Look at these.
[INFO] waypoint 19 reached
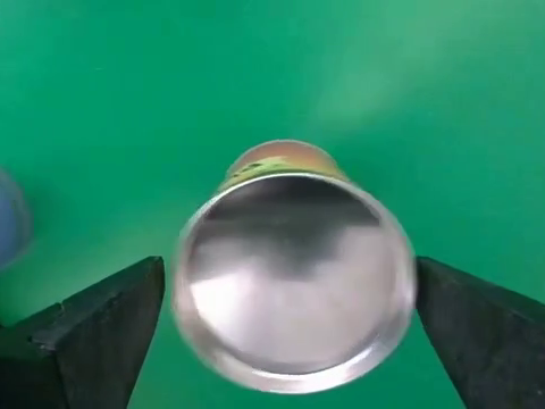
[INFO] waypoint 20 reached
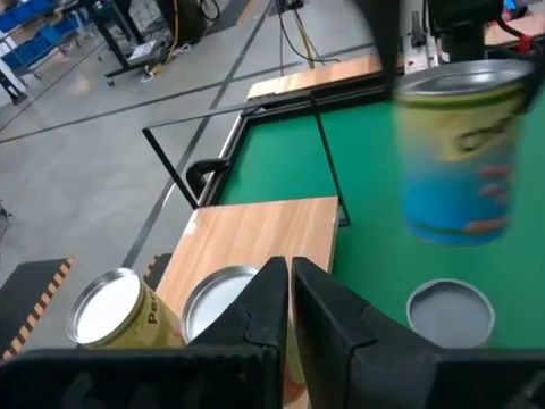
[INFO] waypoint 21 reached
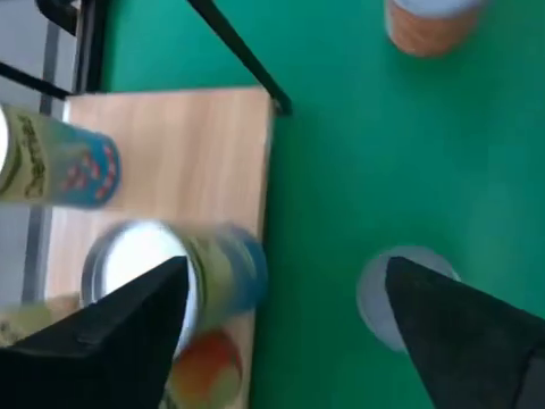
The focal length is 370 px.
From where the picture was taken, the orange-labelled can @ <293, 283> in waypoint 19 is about 0.103 metres away.
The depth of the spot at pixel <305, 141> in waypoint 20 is 0.601 metres.
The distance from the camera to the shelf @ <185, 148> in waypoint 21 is 0.279 metres.
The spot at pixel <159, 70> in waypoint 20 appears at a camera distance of 3.891 metres.
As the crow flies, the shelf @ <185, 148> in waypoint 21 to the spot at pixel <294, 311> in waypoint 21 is 0.153 metres.
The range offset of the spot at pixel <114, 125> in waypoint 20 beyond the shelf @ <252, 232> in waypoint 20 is 2.838 metres.
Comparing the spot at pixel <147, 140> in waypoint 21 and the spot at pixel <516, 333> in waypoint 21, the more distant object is the spot at pixel <147, 140> in waypoint 21.
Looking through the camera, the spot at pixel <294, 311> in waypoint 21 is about 0.289 metres away.
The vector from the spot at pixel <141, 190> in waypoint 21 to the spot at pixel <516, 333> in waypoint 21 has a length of 0.270 metres.
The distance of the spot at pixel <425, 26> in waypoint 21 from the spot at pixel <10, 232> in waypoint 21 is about 1.796 metres.
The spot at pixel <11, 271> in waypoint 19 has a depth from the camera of 0.211 metres.
